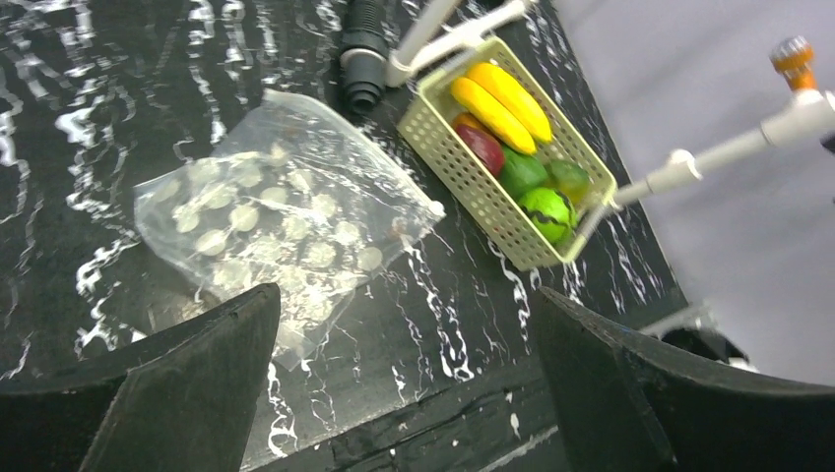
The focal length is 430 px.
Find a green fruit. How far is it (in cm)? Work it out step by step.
Pixel: (546, 206)
Endpoints: (533, 189), (569, 235)
Size in pixels = √((569 - 533)² + (235 - 189)²) = 58 px
Physical size ≈ 7.4 cm
Distance = focal length × physical size / size in pixels = 430 × 7.4 / 58 = 54.9 cm
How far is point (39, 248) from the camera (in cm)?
35.9
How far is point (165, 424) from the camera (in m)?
0.080
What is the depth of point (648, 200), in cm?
81.6
